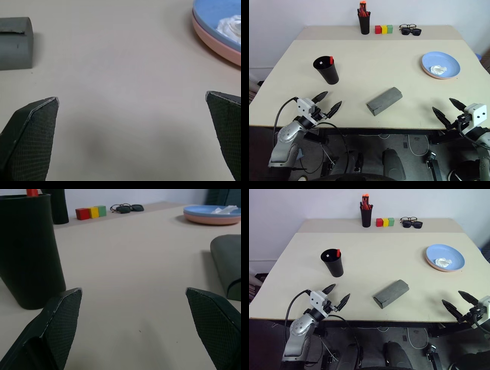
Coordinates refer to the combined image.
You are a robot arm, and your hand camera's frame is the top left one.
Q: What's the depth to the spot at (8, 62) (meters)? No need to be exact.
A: 0.21 m
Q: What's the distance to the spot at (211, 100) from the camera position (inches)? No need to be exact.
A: 4 in
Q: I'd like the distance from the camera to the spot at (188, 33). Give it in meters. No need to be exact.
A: 0.31 m
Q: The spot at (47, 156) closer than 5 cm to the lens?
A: no
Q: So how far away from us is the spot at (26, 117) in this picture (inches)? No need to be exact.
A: 3 in
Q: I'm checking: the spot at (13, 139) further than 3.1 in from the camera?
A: no
